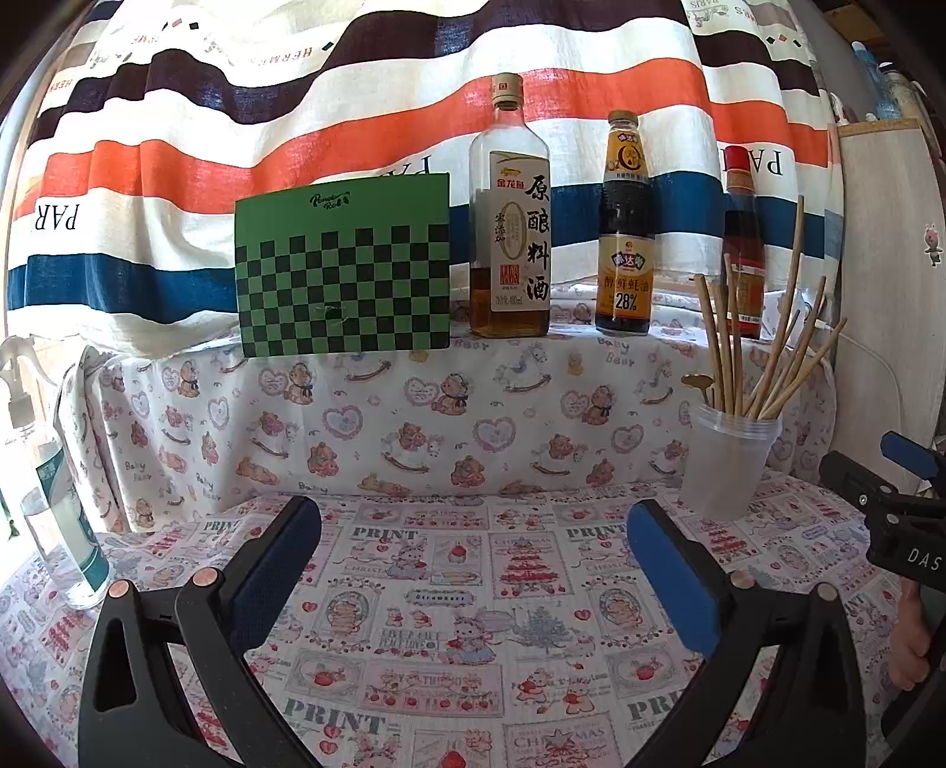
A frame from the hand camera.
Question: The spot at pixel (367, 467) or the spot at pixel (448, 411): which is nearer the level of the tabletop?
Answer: spot at pixel (367, 467)

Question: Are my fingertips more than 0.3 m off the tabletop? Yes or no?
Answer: No

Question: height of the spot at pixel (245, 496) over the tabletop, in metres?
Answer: 0.00

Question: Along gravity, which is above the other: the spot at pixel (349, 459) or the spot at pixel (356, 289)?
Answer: spot at pixel (356, 289)

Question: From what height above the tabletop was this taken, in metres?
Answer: 0.19

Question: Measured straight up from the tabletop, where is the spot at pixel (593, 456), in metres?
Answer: 0.04

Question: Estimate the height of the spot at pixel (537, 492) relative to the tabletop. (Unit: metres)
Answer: 0.00

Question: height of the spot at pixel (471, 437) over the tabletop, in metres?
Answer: 0.06

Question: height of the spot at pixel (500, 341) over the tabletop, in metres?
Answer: 0.14

